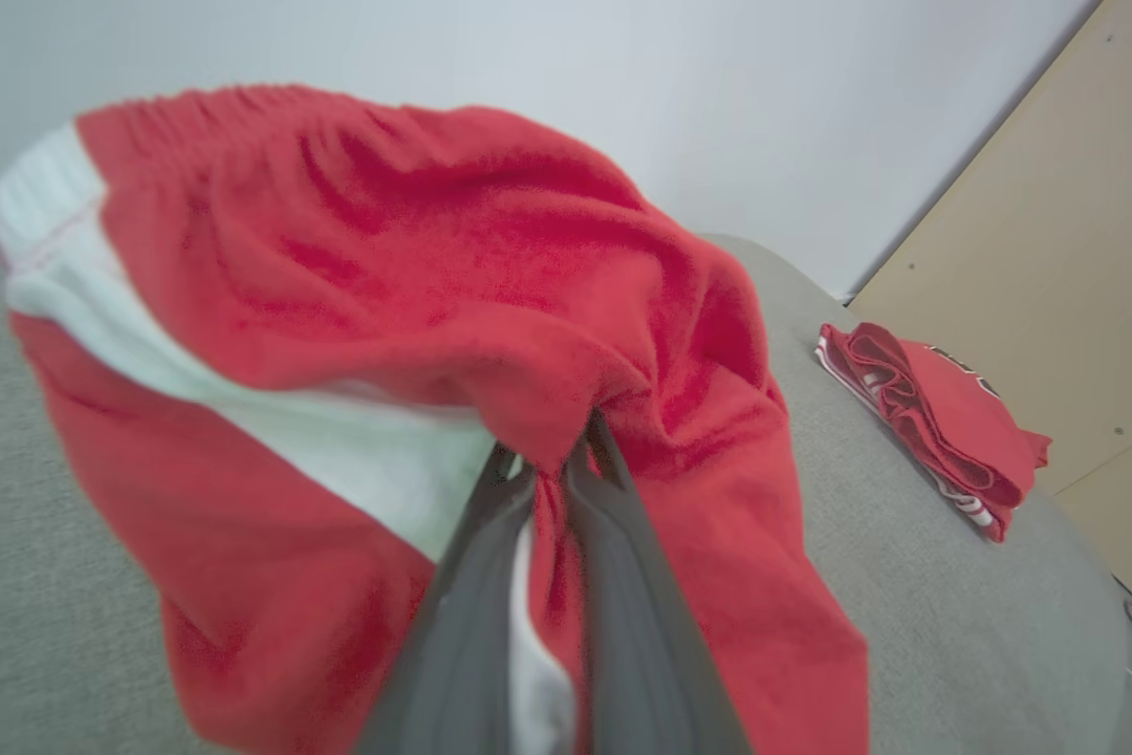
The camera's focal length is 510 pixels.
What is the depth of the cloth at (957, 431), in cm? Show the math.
Physical span ~ 14.8 cm
Edge pixels: (852, 333), (1025, 494)
Apparent span = sqrt((1025 - 852)**2 + (494 - 333)**2) = 236 px
Depth = focal length * physical span / apparent span = 510 * 14.8 / 236 = 32.0 cm
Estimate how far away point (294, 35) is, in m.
0.35
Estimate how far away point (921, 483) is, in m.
0.35
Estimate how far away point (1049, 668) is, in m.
0.29
